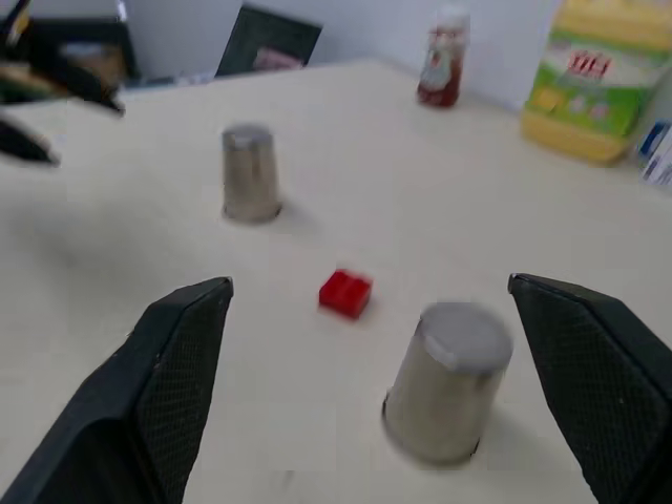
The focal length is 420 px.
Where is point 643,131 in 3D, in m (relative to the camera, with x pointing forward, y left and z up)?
(0.572, -0.437, 0.168)

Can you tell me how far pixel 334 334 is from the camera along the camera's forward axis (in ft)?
0.961

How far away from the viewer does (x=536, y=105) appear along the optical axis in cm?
60.4

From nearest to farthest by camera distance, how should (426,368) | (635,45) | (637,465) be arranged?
(637,465)
(426,368)
(635,45)

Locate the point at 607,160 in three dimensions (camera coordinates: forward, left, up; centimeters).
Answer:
(57.6, -38.9, 12.9)

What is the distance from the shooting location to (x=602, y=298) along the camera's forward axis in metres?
0.077

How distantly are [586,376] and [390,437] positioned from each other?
0.180 metres

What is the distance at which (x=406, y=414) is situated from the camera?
0.737ft

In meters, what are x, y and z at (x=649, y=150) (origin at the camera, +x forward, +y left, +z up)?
(0.570, -0.444, 0.141)

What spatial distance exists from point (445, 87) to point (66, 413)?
0.726 meters

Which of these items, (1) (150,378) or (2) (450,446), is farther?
(2) (450,446)

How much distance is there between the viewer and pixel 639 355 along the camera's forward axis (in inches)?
2.51

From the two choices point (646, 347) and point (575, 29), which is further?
point (575, 29)

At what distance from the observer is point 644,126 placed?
0.569 m

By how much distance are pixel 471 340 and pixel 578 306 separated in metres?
0.128

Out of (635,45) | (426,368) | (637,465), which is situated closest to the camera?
(637,465)

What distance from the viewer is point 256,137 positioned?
0.361 m

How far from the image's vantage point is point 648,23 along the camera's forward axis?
0.494 metres

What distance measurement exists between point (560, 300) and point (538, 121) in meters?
0.623

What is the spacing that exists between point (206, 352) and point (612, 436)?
7.3 cm

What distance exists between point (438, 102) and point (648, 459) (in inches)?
27.99

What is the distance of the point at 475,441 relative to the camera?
0.726ft
